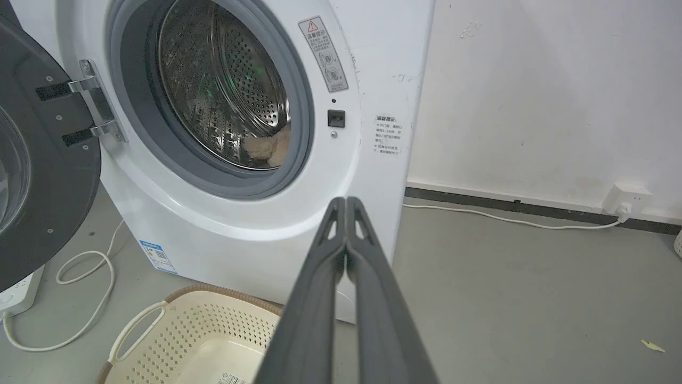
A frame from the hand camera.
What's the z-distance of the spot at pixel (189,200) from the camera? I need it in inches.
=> 20.3 inches
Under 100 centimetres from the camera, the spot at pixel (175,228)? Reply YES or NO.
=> YES
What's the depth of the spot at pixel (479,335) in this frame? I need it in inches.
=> 22.7 inches
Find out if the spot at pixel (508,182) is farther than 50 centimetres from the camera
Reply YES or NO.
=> YES
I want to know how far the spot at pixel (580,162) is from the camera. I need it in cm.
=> 75.9 centimetres
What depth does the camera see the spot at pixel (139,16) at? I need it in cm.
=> 35.1 centimetres
